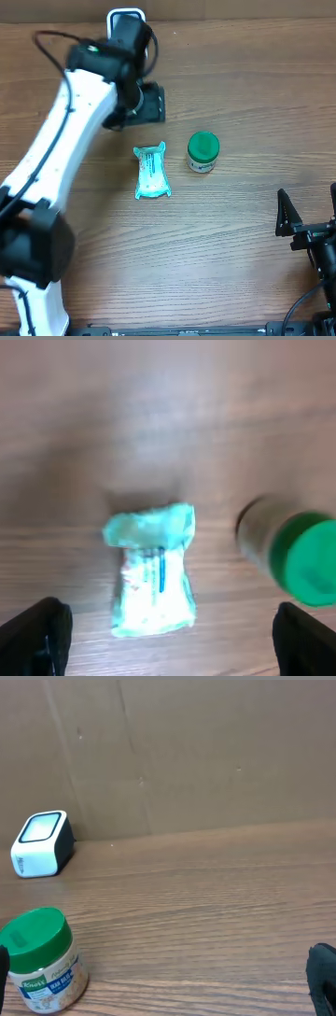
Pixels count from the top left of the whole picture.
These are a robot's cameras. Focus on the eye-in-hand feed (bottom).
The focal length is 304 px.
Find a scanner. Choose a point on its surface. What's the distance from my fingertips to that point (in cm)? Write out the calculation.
Where the fingertips would meet: at (162, 958), depth ~ 9.5 cm
Scanner: at (42, 843), depth ~ 55.2 cm
Forward = object depth - fingertip depth = 55.2 - 9.5 = 45.7 cm
Right of the fingertips ~ -22.1 cm
Down from the fingertips ~ -4.0 cm
Total distance = sqrt(forward**2 + right**2 + down**2) = sqrt(45.7**2 + (-22.1)**2 + (-4.0)**2) = 50.9 cm
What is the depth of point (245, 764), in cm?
56.7
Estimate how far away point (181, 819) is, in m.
0.638
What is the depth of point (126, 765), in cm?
60.6
